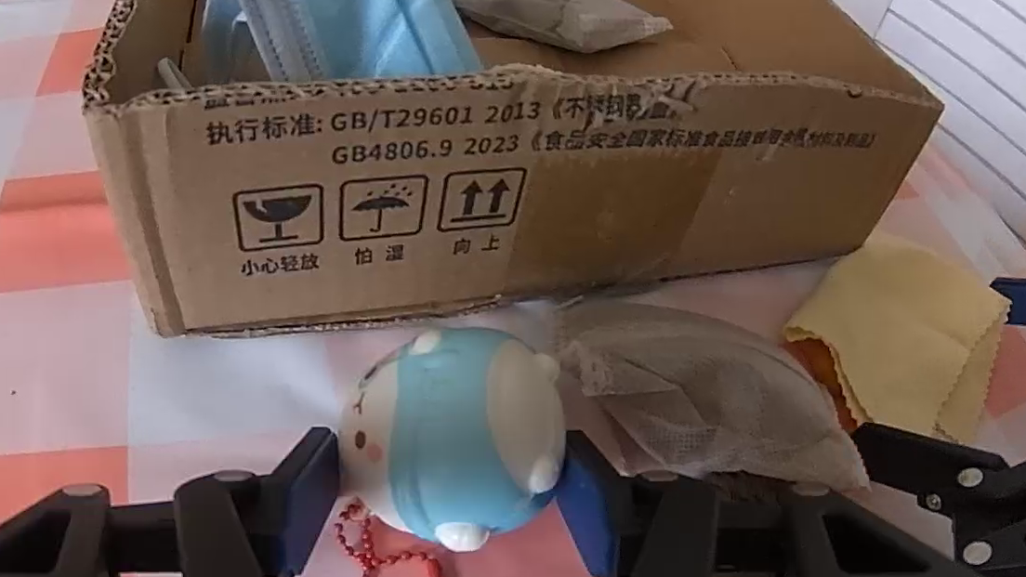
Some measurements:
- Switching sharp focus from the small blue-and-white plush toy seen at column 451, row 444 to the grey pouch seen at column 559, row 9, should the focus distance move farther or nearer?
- Farther
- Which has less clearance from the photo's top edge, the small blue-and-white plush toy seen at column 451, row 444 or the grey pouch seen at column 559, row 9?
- The grey pouch
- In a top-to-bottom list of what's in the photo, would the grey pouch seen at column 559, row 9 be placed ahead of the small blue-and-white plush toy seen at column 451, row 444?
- Yes
